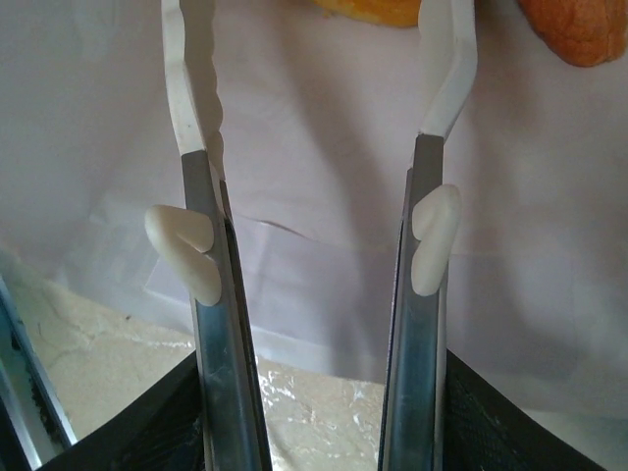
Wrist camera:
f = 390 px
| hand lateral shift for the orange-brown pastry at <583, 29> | Right by 0.11 m. |
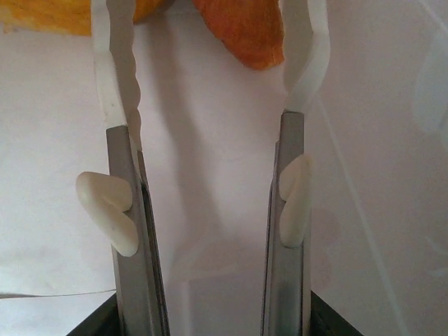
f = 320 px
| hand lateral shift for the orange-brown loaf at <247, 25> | Right by 0.02 m. |
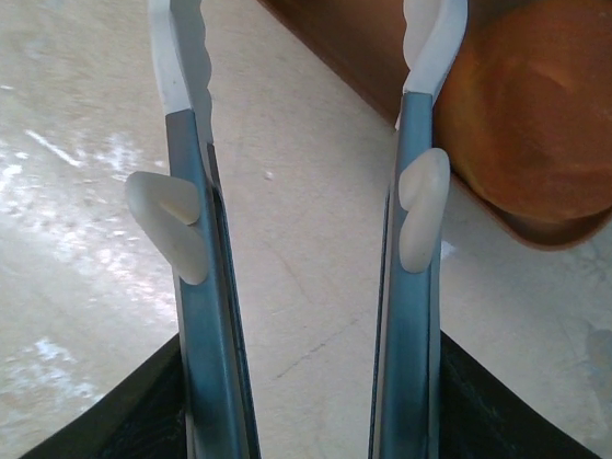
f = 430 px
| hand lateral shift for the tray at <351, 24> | Right by 0.02 m. |
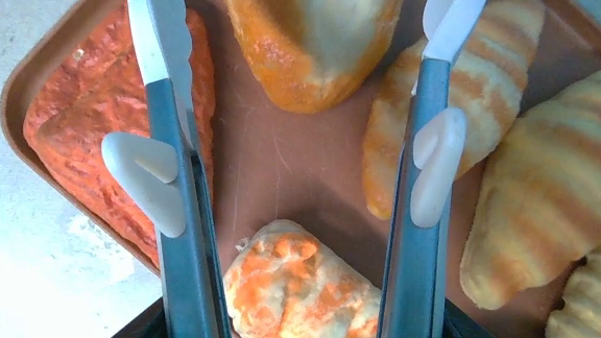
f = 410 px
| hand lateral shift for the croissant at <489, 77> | Right by 0.09 m. |
